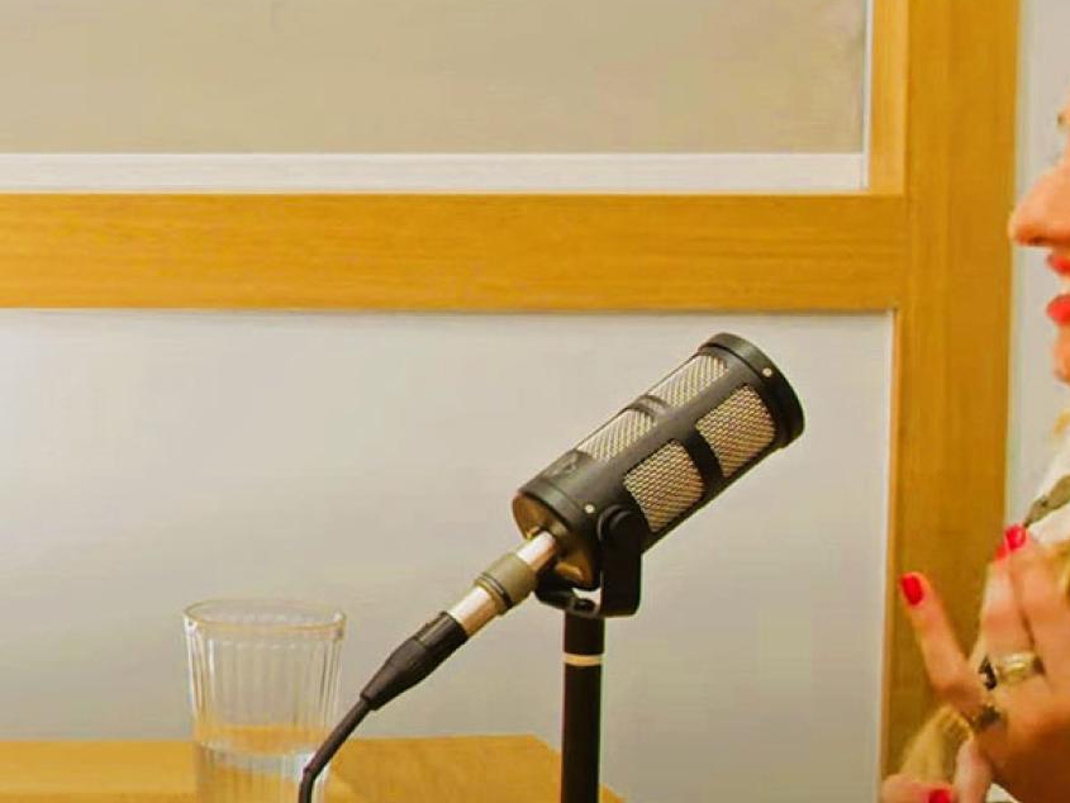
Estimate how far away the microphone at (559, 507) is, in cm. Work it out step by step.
Edges: (730, 334), (377, 710)
Actual size across the line of sight ≈ 23.2 cm
Size in pixels = √((730 − 377)² + (710 − 334)²) = 516 px
Focal length ≈ 5040 px
Distance from the camera = focal length × actual size ÷ size in pixels = 5040 × 23.2 ÷ 516 = 226.6 cm
